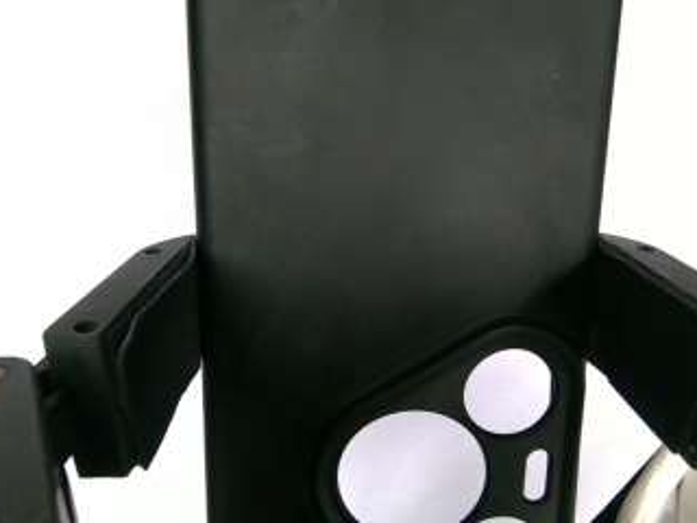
Checking: how far is the point at [173, 192] from my camera right now?
Answer: 18.6 cm
Camera distance of the black phone case at [404, 197]?
Answer: 8.1 cm
Could you estimate how far the point at [377, 240] is from the camera?
Answer: 8.2 cm
How far is the point at [408, 227] from where the picture was taken?
Answer: 8.2 cm
If I'm looking through this camera, how far away is the point at [404, 134]?
Answer: 7.9 cm
Estimate, in the real 3D scene, the distance from the black phone case at [404, 197] to the point at [173, 192].
Answer: 13.2 cm
what depth is the point at [499, 27] at
Answer: 7.6 cm
What's the length of the vector from the point at [499, 27] to the point at [404, 134]?
Answer: 2.3 cm
